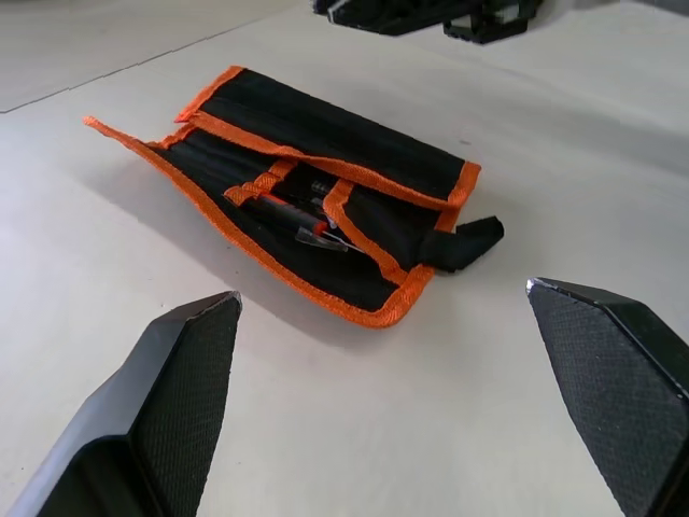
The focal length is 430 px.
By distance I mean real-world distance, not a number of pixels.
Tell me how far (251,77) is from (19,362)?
0.680 feet

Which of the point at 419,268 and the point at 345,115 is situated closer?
the point at 419,268

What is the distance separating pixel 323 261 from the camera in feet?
0.647

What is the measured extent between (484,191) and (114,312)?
201 millimetres

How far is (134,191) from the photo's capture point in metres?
0.205

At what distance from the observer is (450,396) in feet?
0.523

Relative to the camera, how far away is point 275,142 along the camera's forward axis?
0.235 m

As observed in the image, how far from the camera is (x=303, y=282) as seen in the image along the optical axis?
182mm

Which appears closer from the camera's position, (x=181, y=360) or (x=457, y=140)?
(x=181, y=360)

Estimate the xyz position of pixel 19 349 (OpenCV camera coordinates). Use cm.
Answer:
(-11.1, 3.2, 14.3)

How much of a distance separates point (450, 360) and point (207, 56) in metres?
0.254

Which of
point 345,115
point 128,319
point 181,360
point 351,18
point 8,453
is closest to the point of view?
point 181,360

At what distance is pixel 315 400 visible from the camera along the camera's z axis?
0.149 m

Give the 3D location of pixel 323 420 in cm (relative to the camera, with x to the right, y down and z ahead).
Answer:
(-0.7, 5.6, 14.5)

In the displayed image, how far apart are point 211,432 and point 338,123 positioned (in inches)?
8.14

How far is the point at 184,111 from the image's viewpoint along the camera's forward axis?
242 mm

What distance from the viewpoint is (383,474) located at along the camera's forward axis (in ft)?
0.452

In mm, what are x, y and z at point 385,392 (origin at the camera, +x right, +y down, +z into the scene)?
(15, 50, 156)

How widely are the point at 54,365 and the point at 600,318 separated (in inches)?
6.32

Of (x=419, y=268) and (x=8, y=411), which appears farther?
(x=419, y=268)

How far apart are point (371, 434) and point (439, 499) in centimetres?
2.9

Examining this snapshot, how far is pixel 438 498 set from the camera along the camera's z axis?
0.135m

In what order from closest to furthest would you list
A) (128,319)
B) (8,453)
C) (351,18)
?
(8,453) < (128,319) < (351,18)
